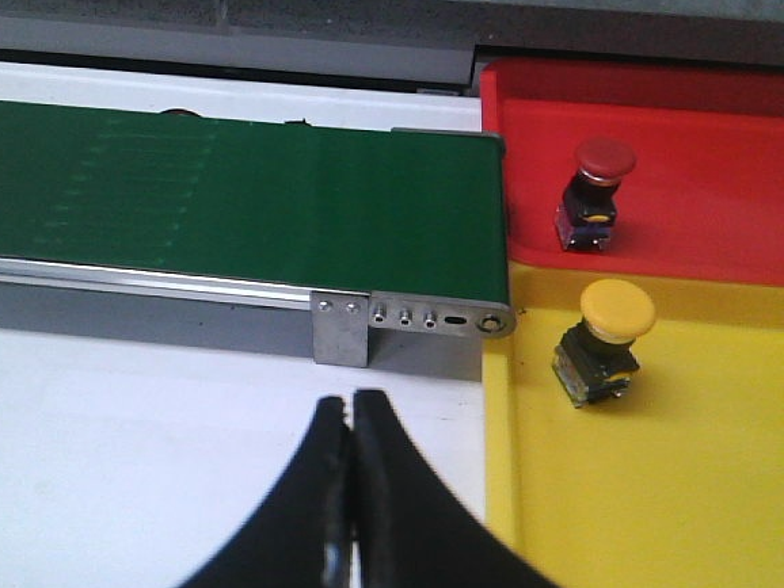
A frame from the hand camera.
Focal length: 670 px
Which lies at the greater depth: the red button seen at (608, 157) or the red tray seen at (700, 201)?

the red tray

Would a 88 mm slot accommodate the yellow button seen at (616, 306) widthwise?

yep

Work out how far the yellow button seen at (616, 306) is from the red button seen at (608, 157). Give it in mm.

approximately 125 mm

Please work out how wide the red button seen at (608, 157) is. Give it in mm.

approximately 36 mm

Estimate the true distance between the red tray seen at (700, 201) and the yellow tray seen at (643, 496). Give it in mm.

approximately 259 mm

